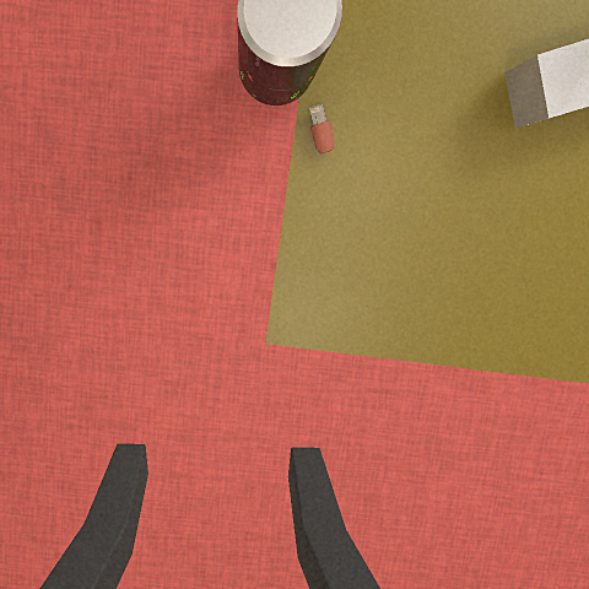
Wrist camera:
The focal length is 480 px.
The distance from the gripper fingertips to the block is what? Measure in inches. Leave out the unit. Answer: 16.5
What's the image-vertical offset of the can from the gripper's line in the wrist camera? Measure in inches. Answer: up: 3.4
How far do you have to raise or lower the gripper, in its own frame, to point straight at the plug? Measure in inches. Answer: up: 0.8
Is the spot at (x=382, y=275) at a distance of less than 9 in from the tips of the gripper fingers? Return a boolean. Answer: false
How far do you have to raise or lower the gripper, in its own frame, to point straight at the spot at (x=508, y=70)? Measure in inches. Answer: up: 2.6
What's the forward offset of the can from the fingertips along the tool axis? Measure in inches. Leave out the unit. Answer: 10.1
